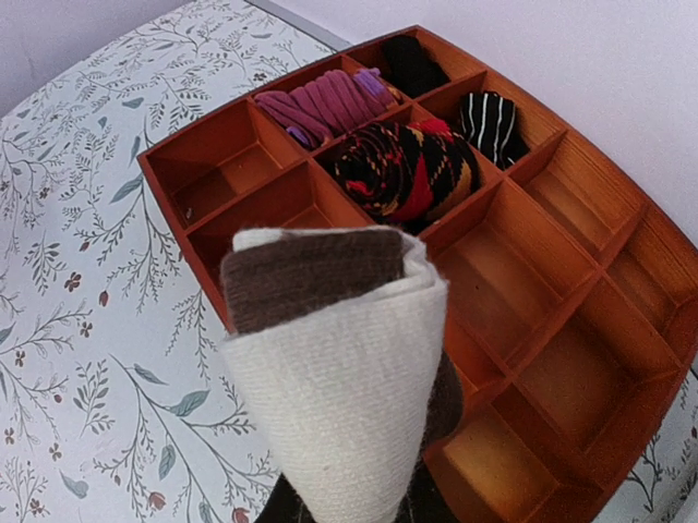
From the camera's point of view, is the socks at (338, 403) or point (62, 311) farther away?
point (62, 311)
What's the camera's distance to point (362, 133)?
about 0.192 m
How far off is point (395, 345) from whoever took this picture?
about 0.065 m
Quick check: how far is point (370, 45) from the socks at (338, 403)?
about 0.300 m
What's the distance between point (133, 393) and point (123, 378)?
about 0.013 m
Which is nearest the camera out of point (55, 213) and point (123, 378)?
point (123, 378)
